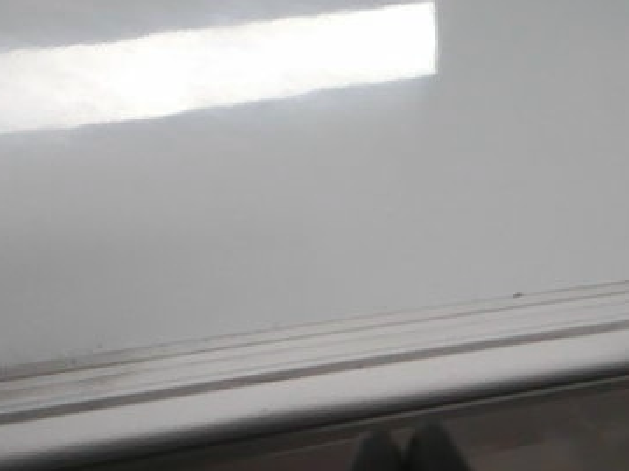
How far does the camera sit from pixel [379, 449]? Report lengths in centimetres.

11 cm

Do you think pixel [565, 116] or pixel [466, 352] is closer to the camera?

Pixel [466, 352]

What distance separates pixel [379, 449] from pixel [374, 414]? Report lengths in centimetres.

10 cm

Pixel [517, 394] — depth? Report lengths in centimetres.

21 cm

Depth of pixel [113, 394] from the viewer? Report lengths in centimetres.

19 cm

Pixel [142, 463] is how far from the camera? Report lengths in centimetres.

22 cm

What's the length of the vector from pixel [142, 463] to pixel [113, 394]? Report lengths in centimetres.

4 cm

How far is pixel [374, 414] from where the picture was taken? Report lengths in centimetres.

20 cm

